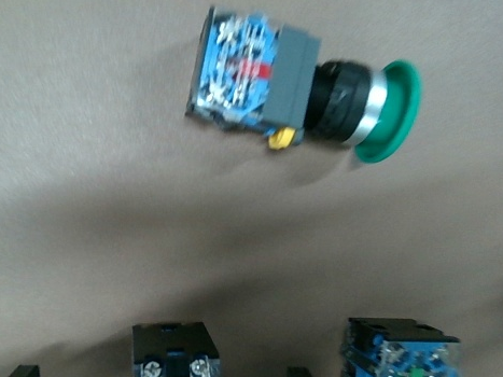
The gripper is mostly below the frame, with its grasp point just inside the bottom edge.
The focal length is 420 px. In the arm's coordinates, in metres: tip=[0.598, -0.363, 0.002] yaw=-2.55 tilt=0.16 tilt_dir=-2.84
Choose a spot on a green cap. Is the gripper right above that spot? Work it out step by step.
Green cap: at (404, 88)
Spot straight below the gripper: (164, 375)
Gap right in the picture ≈ 0.092 m
Gap up in the picture ≈ 0.109 m
Picture right, in the arm's axes = (cos(yaw), sin(yaw)) = (cos(-2.55), sin(-2.55)) = (-0.830, -0.558)
Picture up, in the arm's axes = (-sin(yaw), cos(yaw)) = (0.558, -0.830)
Move = gap right × picture right + gap up × picture up = 0.092 × (-0.830, -0.558) + 0.109 × (0.558, -0.830) = (-0.016, -0.142) m
Target = tip + move = (0.598, -0.363) + (-0.016, -0.142) = (0.582, -0.505) m
Length of the move = √((-0.016)² + (-0.142)²) = 0.143 m
Lined up (within 0.02 m)? 0.143 ≥ 0.02, so no
